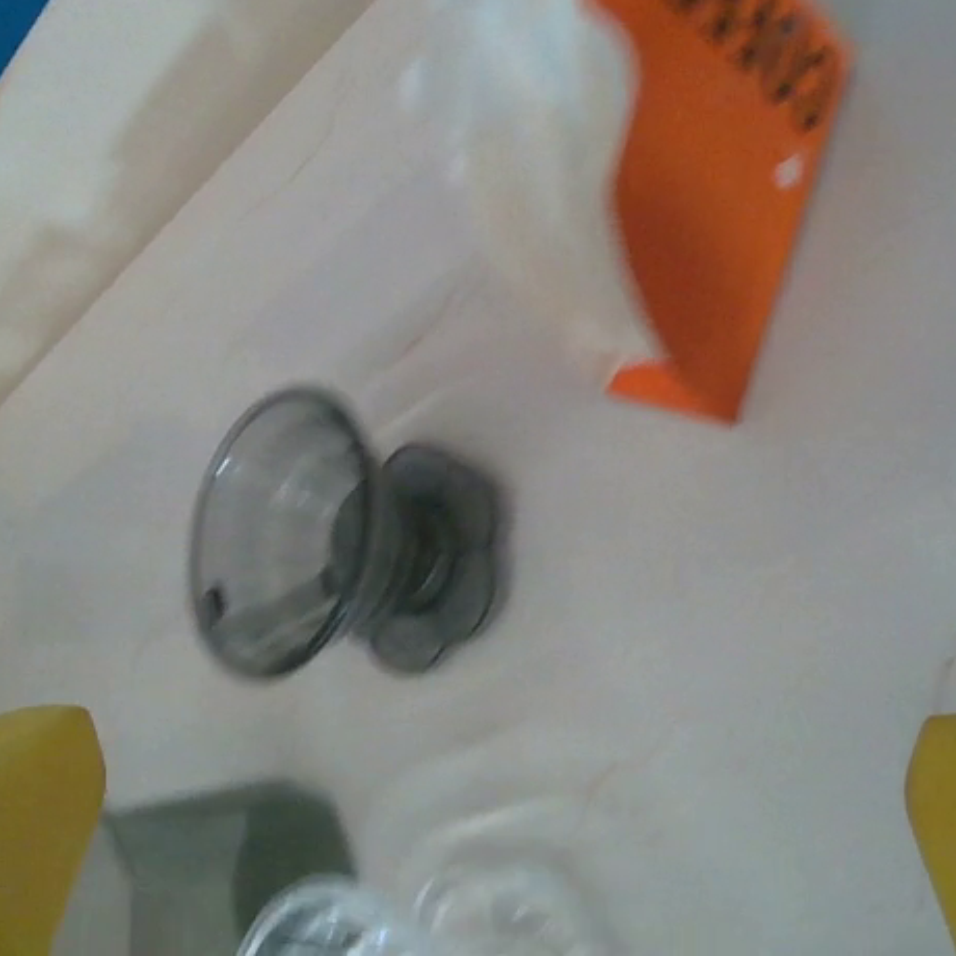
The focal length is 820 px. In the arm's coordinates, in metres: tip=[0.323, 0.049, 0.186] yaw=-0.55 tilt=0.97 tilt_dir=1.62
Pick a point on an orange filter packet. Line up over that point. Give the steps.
Orange filter packet: at (715, 188)
Going straight down, the gripper lands at: (900, 719)
Offset right in the picture ≈ -0.020 m
Offset up in the picture ≈ 0.149 m
Picture right, in the arm's axes = (cos(yaw), sin(yaw)) = (cos(-0.55), sin(-0.55)) = (0.853, -0.523)
Picture up, in the arm's axes = (-sin(yaw), cos(yaw)) = (0.523, 0.853)
Move = offset right × picture right + offset up × picture up = -0.020 × (0.853, -0.523) + 0.149 × (0.523, 0.853) = (0.061, 0.138) m
Goal = tip + move = (0.323, 0.049) + (0.061, 0.138) = (0.384, 0.187) m
Distance to move = √(0.061² + 0.138²) = 0.151 m
Lined up already (within 0.02 m)? 0.151 ≥ 0.02, so no
